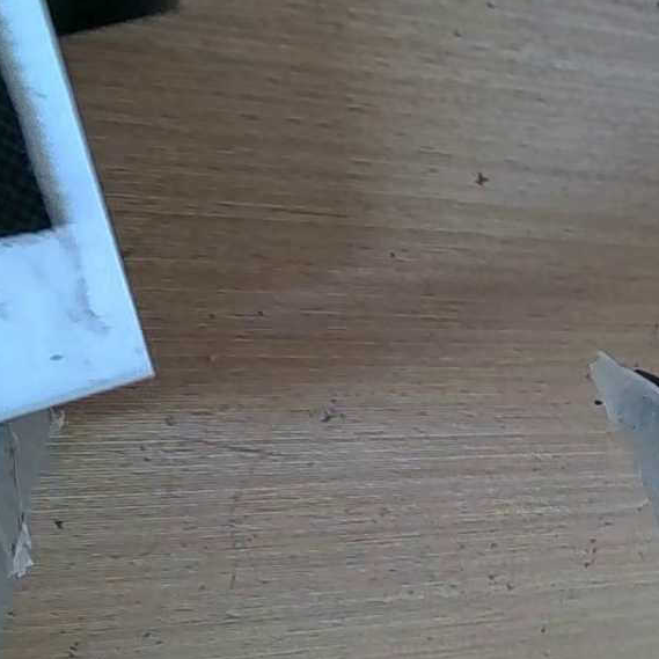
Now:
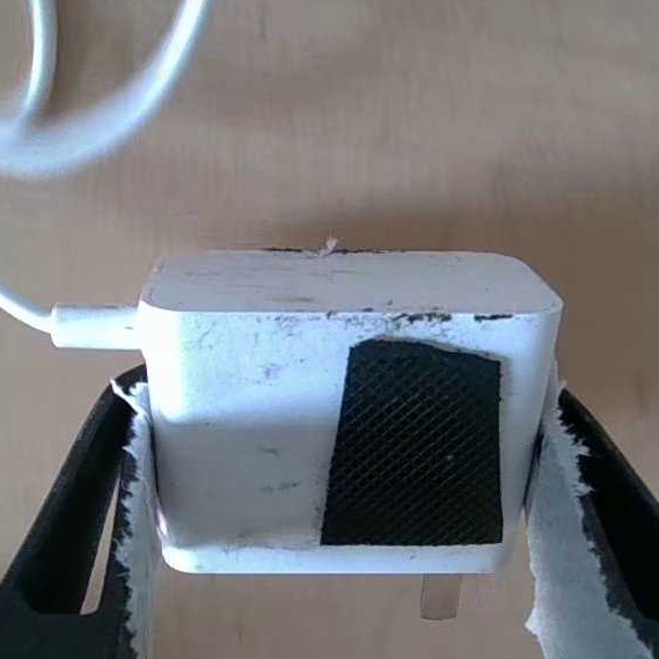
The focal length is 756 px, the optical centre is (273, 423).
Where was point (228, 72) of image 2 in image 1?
out of view
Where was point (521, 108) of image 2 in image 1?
out of view
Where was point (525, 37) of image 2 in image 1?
out of view
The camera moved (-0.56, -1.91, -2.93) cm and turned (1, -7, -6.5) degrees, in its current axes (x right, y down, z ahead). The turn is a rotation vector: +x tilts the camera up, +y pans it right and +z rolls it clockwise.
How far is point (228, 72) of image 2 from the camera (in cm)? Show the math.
Match in image 1: out of view, so can't triangulate
Depth ≈ 14.0 cm
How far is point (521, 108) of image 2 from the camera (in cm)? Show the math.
Match in image 1: out of view, so can't triangulate
Depth ≈ 14.9 cm
